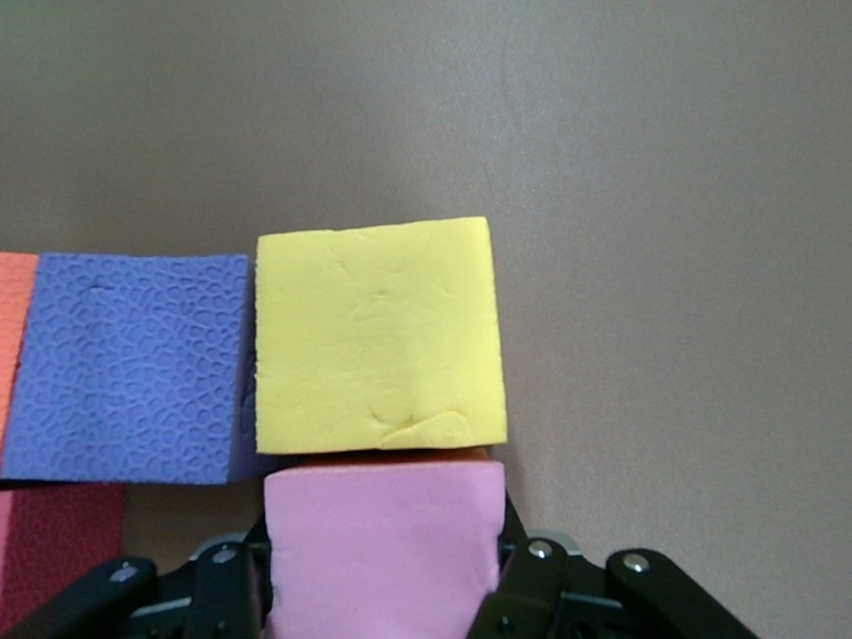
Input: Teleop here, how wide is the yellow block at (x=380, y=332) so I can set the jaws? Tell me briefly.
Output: The real width of the yellow block at (x=380, y=332) is roughly 63 mm.
